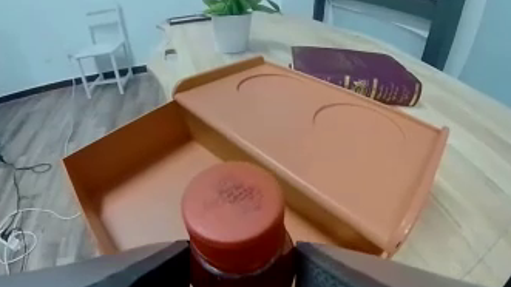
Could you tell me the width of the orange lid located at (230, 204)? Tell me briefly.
I'd put it at 1.4 inches.
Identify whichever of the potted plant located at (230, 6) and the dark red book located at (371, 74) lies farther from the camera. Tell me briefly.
The potted plant lies farther out.
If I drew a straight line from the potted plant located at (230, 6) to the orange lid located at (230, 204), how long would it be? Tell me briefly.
approx 22.0 inches
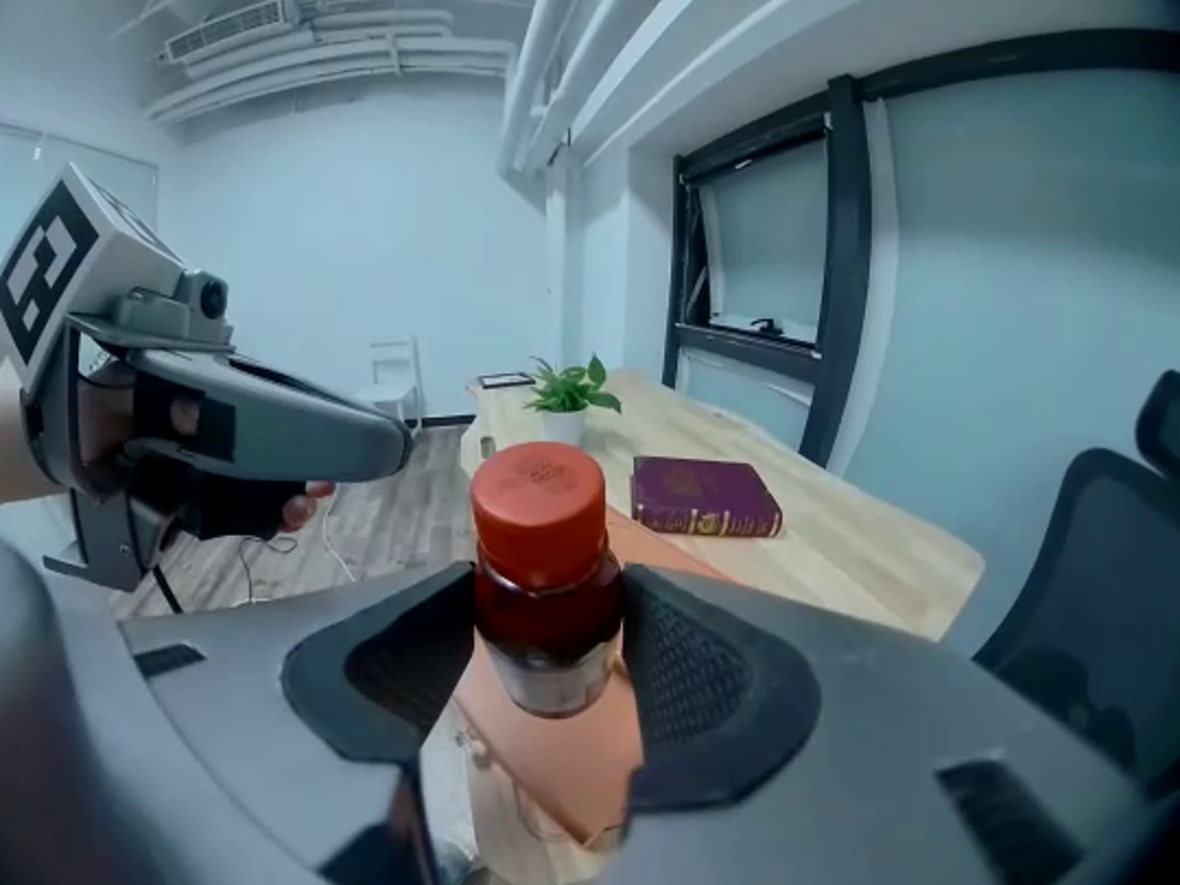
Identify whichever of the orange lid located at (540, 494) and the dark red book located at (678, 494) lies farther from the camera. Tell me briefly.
The dark red book lies farther out.
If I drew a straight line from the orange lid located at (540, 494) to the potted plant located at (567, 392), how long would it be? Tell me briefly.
approx 23.9 inches
